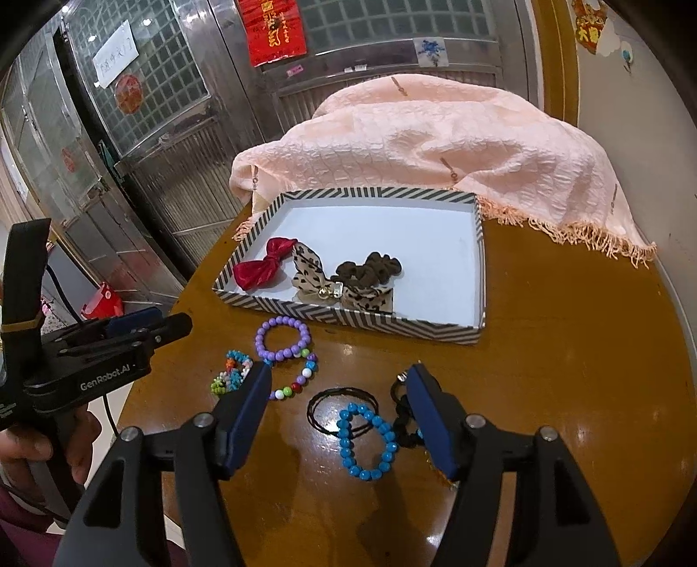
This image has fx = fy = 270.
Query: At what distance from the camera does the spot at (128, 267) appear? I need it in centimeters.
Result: Somewhere near 145.8 cm.
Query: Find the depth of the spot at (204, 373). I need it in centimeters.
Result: 29.8 cm, roughly.
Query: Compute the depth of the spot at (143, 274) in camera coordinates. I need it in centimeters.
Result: Looks like 146.5 cm.
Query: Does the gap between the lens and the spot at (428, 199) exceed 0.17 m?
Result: Yep.
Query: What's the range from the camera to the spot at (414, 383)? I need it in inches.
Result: Looks like 4.2 in.
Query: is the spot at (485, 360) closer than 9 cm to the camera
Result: Nope.
